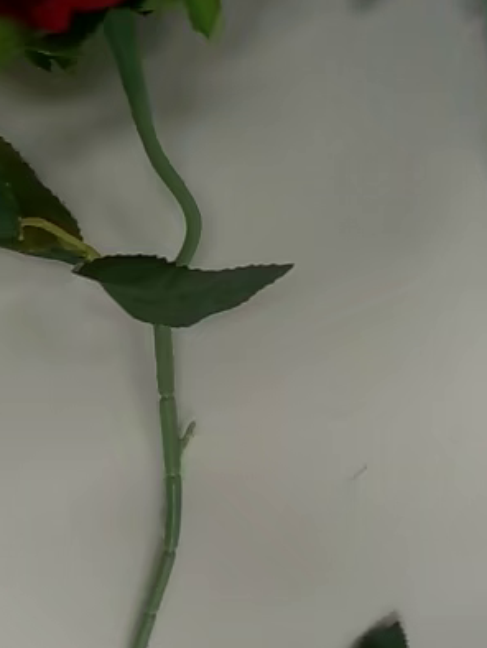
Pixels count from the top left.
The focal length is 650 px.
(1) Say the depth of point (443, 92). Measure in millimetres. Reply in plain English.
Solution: Point (443, 92) lies at roughly 219 millimetres from the camera.
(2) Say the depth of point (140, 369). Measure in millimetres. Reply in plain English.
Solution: Point (140, 369) lies at roughly 218 millimetres from the camera.
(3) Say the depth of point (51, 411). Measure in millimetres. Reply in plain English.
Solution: Point (51, 411) lies at roughly 213 millimetres from the camera.
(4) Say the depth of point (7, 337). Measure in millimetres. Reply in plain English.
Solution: Point (7, 337) lies at roughly 200 millimetres from the camera.
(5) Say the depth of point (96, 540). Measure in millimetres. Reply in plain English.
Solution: Point (96, 540) lies at roughly 236 millimetres from the camera.
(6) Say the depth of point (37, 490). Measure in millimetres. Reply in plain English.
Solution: Point (37, 490) lies at roughly 221 millimetres from the camera.
